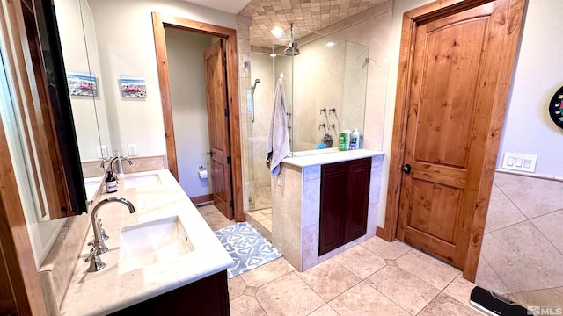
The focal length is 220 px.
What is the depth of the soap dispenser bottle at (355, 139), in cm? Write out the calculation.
Edge pixels: (356, 128), (354, 149)
True span ≈ 25.7 cm
Apparent span = sqrt((356 - 354)^2 + (149 - 128)^2) = 21 px
Depth = focal length * true span / apparent span = 220 * 25.7 / 21 = 269.2 cm
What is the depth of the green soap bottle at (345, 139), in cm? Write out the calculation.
Edge pixels: (345, 129), (344, 150)
True span ≈ 24.8 cm
Apparent span = sqrt((345 - 344)^2 + (150 - 129)^2) = 21 px
Depth = focal length * true span / apparent span = 220 * 24.8 / 21 = 259.8 cm
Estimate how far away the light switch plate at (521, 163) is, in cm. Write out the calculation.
Edge pixels: (502, 160), (536, 164)
True span ≈ 24.1 cm
Apparent span = sqrt((536 - 502)^2 + (164 - 160)^2) = 34 px
Depth = focal length * true span / apparent span = 220 * 24.1 / 34 = 155.9 cm
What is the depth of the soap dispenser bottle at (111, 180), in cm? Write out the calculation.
Edge pixels: (110, 171), (112, 192)
True span ≈ 16.7 cm
Apparent span = sqrt((112 - 110)^2 + (192 - 171)^2) = 21 px
Depth = focal length * true span / apparent span = 220 * 16.7 / 21 = 175.0 cm
